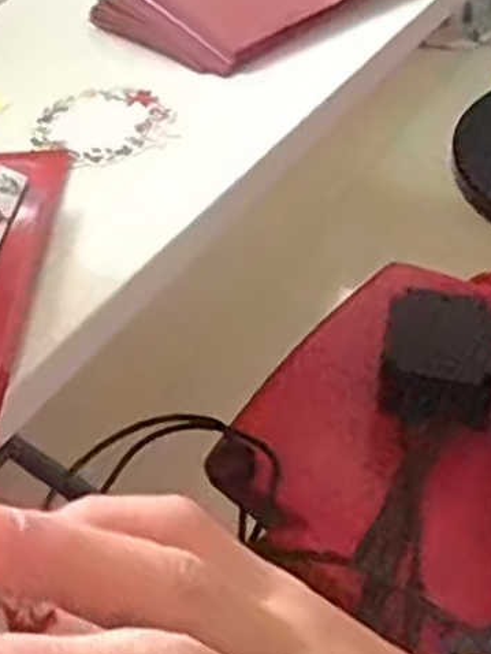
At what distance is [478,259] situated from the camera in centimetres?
115.0

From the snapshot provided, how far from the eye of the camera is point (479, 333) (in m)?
0.667

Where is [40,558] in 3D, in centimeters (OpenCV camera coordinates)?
(-3.4, 3.7, 16.0)

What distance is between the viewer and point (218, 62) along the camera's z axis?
48.0cm

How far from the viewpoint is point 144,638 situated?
151mm

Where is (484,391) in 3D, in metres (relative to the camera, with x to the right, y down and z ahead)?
(0.155, 0.040, 0.638)

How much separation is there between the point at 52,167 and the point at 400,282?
39.1 cm

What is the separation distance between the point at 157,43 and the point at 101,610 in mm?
389

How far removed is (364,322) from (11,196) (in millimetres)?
410

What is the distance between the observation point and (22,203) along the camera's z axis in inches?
15.14

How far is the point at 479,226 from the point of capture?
3.865 ft

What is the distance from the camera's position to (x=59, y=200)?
40.8cm

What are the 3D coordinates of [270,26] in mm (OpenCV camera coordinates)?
(14, -162, 498)

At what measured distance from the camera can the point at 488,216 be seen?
1.182 m

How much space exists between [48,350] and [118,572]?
19.3 centimetres

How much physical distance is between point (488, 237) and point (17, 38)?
0.779 m

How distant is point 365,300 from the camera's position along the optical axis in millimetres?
748
